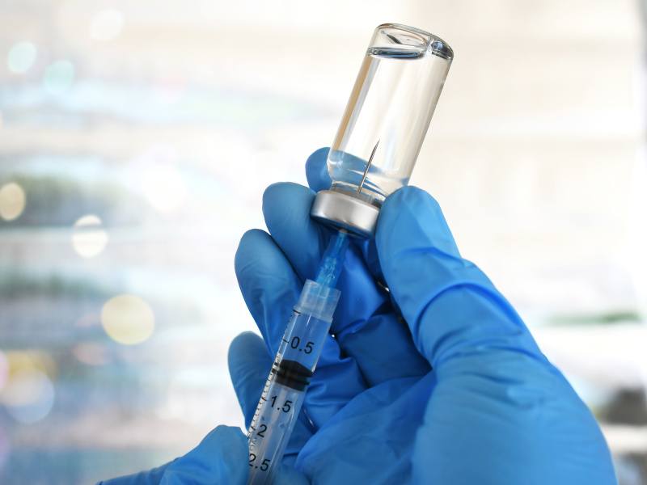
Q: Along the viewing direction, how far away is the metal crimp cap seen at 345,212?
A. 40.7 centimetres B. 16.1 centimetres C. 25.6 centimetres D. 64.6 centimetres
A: C. 25.6 centimetres
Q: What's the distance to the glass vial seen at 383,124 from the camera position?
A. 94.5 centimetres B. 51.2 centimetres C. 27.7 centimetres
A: C. 27.7 centimetres
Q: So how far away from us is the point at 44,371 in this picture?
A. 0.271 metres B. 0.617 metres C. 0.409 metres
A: C. 0.409 metres
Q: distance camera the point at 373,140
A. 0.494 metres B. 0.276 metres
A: B. 0.276 metres
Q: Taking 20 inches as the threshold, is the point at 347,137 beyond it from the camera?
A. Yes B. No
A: B. No
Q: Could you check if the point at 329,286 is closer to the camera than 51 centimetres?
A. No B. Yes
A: B. Yes
